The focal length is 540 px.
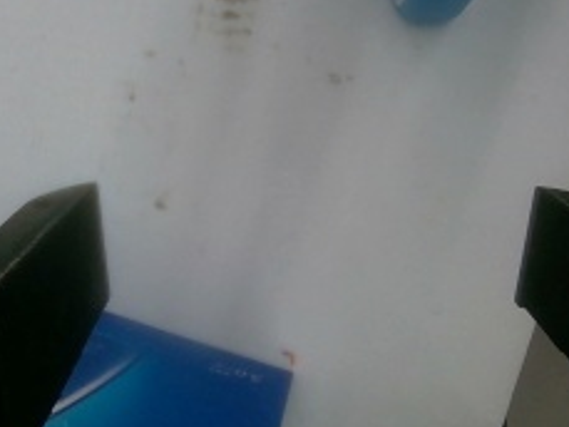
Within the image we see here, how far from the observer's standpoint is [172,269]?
14.57 inches

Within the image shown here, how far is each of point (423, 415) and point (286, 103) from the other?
22.4 cm

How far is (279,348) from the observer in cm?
36.8

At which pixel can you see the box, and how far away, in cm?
(155, 408), 27.8 cm

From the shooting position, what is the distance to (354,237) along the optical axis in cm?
35.5

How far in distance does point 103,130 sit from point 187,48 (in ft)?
0.267

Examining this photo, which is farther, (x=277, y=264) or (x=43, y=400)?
(x=277, y=264)

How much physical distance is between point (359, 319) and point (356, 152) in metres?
0.109

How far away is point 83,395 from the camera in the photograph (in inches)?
10.72

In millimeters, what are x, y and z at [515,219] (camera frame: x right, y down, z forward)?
(144, 4, 343)

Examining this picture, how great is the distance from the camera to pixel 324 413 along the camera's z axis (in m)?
0.369

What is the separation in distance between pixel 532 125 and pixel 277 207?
0.167m

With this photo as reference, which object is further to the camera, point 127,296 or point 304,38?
point 127,296

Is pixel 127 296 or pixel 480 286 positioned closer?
pixel 480 286

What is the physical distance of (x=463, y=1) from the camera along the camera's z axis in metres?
0.293

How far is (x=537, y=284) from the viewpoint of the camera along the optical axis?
9.9cm

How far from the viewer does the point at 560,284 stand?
9.2 centimetres

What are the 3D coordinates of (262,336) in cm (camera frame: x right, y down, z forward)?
(-1.6, 8.3, 36.8)
